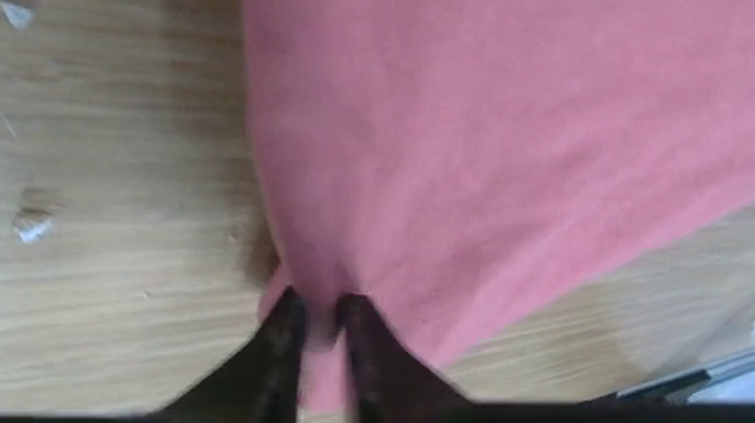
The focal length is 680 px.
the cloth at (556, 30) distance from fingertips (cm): 7.6
